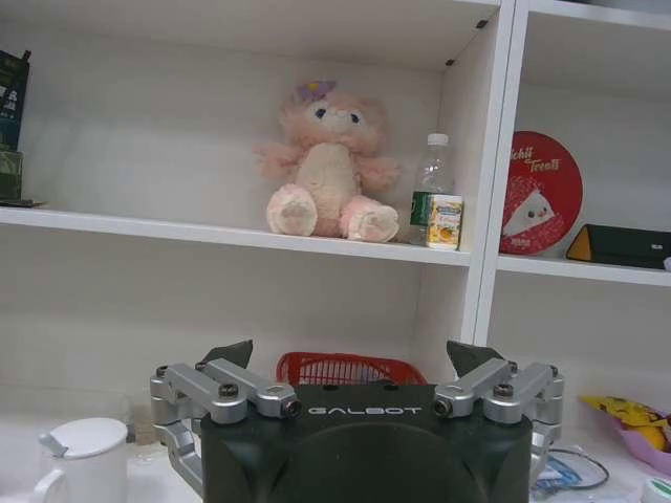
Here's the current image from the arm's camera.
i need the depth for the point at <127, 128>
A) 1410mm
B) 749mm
B) 749mm

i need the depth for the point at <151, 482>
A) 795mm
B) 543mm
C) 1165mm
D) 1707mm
B) 543mm

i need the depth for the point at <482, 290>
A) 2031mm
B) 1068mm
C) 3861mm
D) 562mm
D) 562mm

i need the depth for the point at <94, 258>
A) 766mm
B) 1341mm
A) 766mm

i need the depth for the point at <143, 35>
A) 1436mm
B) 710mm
B) 710mm

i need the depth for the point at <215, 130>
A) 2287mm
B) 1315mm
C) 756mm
C) 756mm

